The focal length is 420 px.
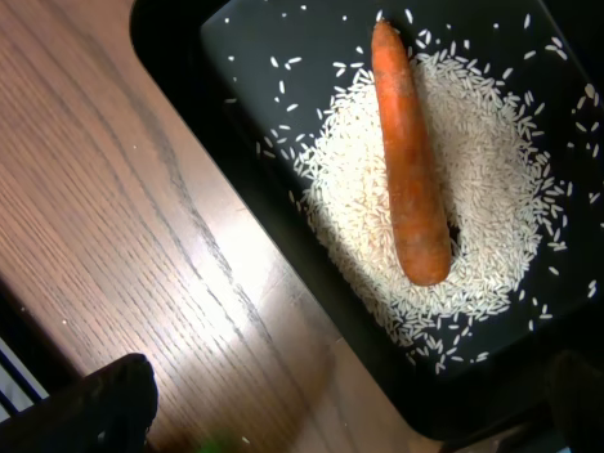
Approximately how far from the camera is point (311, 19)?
218mm

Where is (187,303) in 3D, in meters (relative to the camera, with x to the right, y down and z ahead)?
(-0.071, 0.048, 0.271)

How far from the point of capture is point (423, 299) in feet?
0.774

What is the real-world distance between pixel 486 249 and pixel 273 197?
4.79 inches

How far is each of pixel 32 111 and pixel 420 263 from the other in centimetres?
24.2

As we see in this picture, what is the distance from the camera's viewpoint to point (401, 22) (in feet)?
0.685

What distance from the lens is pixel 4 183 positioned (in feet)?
0.915

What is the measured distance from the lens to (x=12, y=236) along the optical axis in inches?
11.24

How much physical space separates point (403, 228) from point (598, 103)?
0.120 metres

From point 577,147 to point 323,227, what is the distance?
14.3 cm

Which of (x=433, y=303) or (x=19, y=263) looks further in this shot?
(x=19, y=263)

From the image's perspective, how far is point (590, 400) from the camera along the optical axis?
73mm

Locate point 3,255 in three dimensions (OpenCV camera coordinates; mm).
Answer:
(-191, 19, 290)

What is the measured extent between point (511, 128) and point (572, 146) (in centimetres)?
3.4

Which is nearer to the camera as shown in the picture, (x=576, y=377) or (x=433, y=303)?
(x=576, y=377)

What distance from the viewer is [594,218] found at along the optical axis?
210 millimetres

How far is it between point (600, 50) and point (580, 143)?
46mm

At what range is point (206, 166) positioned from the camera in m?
0.250

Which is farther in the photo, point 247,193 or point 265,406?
point 265,406

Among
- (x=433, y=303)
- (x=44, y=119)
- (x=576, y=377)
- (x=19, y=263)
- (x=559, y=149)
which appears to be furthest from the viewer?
(x=19, y=263)

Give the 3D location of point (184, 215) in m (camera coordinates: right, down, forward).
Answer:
(-0.069, -0.007, 0.259)

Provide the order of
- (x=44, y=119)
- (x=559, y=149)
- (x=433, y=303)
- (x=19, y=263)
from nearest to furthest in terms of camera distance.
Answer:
(x=559, y=149)
(x=433, y=303)
(x=44, y=119)
(x=19, y=263)

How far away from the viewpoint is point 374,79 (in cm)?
20.3
